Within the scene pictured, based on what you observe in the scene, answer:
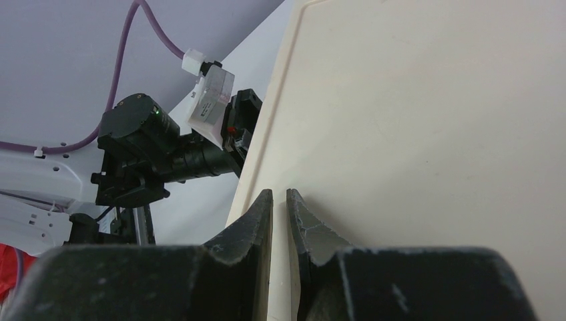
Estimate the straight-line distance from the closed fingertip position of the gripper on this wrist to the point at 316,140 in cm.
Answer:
3.7

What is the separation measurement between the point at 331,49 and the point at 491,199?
122 mm

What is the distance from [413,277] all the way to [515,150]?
0.12m

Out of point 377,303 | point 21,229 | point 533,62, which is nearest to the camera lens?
point 377,303

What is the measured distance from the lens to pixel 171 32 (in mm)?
647

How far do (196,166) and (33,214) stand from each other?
297mm

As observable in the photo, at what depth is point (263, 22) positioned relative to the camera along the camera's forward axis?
65.6cm

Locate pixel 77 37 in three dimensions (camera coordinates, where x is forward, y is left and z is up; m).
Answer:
(0.578, 0.413, 0.251)

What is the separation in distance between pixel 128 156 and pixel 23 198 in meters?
0.25

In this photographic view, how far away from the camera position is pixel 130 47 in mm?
633

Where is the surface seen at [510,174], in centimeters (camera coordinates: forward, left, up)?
(11.3, -9.0, -0.5)

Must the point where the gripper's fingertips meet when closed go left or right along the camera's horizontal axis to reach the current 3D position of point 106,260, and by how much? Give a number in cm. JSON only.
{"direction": "left", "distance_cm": 1.9}

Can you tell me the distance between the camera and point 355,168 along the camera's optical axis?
14.3cm

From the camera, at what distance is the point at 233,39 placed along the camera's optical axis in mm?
717

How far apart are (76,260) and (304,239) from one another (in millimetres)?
61

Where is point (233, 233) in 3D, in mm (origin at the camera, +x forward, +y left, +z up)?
(89, 15, -22)

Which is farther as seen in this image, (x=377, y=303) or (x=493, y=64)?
(x=493, y=64)

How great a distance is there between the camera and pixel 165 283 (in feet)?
0.10

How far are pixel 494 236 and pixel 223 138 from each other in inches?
9.41

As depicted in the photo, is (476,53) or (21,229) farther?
(21,229)

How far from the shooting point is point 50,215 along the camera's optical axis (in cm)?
44.6

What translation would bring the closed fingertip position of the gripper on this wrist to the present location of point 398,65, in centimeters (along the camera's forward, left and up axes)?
(0.5, -6.4, 6.8)

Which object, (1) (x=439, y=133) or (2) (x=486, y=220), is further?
(1) (x=439, y=133)

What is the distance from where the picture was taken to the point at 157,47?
0.66 metres

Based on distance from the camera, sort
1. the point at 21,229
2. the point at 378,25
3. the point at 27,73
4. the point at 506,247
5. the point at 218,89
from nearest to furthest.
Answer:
the point at 506,247
the point at 378,25
the point at 218,89
the point at 21,229
the point at 27,73

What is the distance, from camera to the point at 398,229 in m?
0.12

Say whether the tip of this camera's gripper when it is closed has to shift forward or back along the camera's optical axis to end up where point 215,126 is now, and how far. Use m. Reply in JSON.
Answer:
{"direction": "forward", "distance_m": 0.129}
